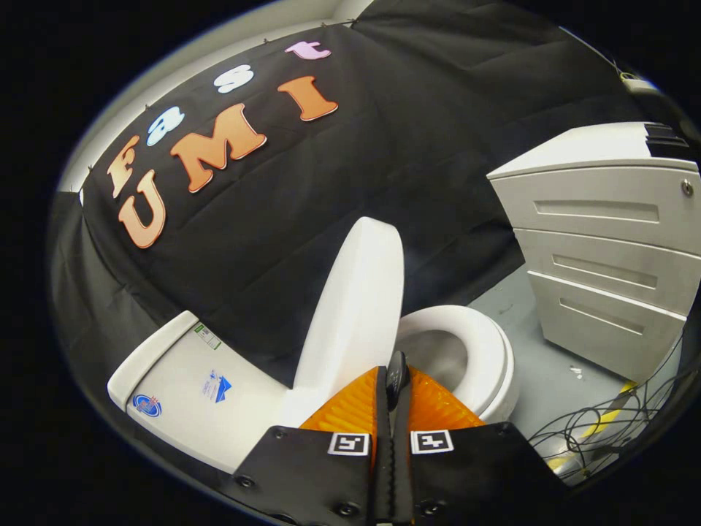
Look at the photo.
Could you figure out which of pixel (569,359) and pixel (216,183) is farther away?
Pixel (216,183)
is the open toilet seat nearer to camera compared to pixel (416,285)
Yes
